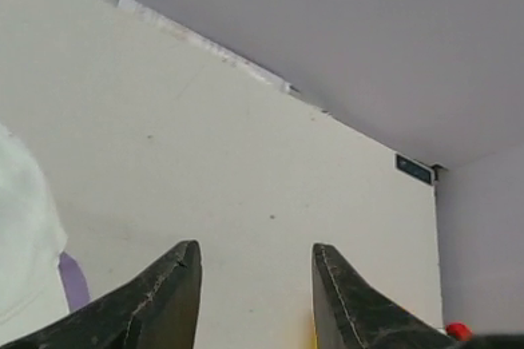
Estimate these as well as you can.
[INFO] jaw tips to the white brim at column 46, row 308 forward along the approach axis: 6.4 centimeters
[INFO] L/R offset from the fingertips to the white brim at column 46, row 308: 13.2 centimeters to the left
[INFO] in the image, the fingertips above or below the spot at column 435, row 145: below
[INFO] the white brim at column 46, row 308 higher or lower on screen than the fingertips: lower
